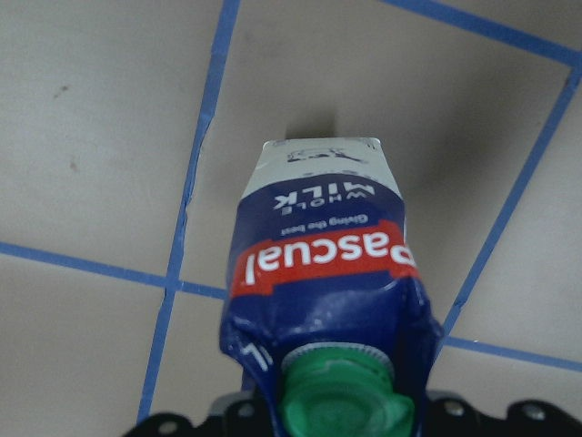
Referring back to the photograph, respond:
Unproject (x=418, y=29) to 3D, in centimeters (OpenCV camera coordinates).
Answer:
(8.1, -12.2, 27.3)

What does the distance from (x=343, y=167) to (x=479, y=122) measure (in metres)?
0.18

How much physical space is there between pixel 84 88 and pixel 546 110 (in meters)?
0.32

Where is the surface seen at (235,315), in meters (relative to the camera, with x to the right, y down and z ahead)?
(-0.015, 0.026, 0.113)

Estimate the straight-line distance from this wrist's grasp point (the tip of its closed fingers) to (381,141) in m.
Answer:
0.19

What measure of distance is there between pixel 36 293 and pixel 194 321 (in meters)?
0.12

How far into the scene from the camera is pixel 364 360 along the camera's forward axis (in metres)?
0.11

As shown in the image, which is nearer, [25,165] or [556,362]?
[25,165]

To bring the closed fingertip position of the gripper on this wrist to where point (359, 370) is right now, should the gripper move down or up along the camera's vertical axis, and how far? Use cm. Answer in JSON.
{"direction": "up", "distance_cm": 1.9}

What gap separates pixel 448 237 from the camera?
1.096 ft

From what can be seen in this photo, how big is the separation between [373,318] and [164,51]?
23.2 cm

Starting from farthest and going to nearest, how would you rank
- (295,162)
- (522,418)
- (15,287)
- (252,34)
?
(15,287)
(252,34)
(295,162)
(522,418)

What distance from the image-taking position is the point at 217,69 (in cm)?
27.7

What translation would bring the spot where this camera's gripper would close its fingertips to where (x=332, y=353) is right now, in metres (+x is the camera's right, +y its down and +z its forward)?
(-0.001, -0.022, -0.049)

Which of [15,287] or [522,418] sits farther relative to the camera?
[15,287]

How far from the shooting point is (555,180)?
319 millimetres

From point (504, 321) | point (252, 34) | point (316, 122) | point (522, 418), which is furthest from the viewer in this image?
point (504, 321)

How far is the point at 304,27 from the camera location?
269 millimetres

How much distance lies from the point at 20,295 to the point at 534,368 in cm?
45.2

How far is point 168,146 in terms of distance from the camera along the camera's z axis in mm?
295

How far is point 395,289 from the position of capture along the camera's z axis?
0.11 metres

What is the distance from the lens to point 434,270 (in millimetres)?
346

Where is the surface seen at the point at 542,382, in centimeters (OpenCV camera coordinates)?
(23.7, 15.6, 40.0)

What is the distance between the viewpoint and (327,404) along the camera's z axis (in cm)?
10.7

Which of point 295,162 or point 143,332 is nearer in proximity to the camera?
point 295,162

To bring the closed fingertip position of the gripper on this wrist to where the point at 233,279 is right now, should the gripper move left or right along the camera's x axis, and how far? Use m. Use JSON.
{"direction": "left", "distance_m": 0.029}

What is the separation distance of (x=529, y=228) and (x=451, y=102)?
12.5 centimetres
